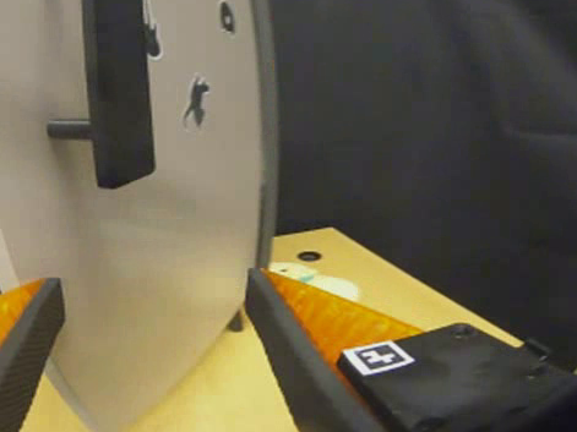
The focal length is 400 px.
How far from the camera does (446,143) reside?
112.2 centimetres

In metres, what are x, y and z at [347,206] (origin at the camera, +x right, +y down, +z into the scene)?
(0.172, -0.027, 1.158)

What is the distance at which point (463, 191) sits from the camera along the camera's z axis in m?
1.126

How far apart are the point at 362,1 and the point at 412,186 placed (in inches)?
24.73

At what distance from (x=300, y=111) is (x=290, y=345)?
95.5 centimetres

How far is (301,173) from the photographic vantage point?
1.068 metres

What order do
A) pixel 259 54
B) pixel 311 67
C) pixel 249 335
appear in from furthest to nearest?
pixel 311 67 > pixel 249 335 > pixel 259 54

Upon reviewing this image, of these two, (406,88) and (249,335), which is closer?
(249,335)

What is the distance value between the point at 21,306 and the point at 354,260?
0.852 meters

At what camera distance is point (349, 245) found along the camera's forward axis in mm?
1001

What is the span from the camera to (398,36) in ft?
3.402

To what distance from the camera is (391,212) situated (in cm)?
122.0

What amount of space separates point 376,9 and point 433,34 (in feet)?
0.640

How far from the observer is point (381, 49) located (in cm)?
102.9

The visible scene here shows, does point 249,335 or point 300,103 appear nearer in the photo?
point 249,335

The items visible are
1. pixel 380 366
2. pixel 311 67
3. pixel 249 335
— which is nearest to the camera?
pixel 380 366

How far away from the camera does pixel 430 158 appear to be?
3.814ft

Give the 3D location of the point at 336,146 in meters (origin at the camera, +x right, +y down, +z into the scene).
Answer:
(0.135, -0.207, 1.075)

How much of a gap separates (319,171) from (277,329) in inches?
38.52

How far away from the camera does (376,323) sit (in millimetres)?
122

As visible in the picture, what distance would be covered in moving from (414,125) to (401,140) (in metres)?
0.073

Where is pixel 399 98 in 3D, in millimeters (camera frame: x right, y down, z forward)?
(343, -361, 1095)

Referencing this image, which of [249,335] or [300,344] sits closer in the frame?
[300,344]
